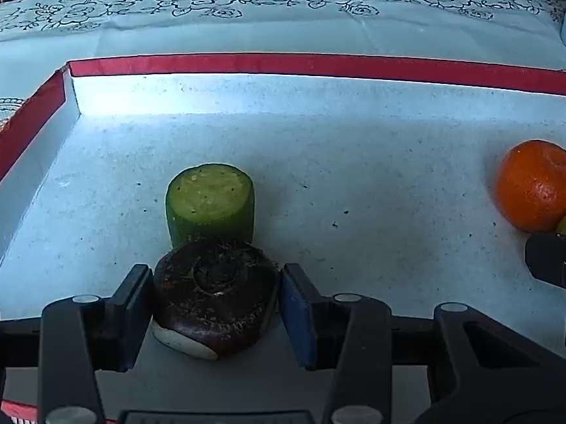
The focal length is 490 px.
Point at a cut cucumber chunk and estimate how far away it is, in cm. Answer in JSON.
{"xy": [211, 204], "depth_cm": 17.5}
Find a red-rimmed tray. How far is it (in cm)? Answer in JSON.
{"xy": [305, 64], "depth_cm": 25.4}
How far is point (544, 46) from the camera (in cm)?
34.4
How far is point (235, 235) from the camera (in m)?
0.17
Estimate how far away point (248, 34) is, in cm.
36.6
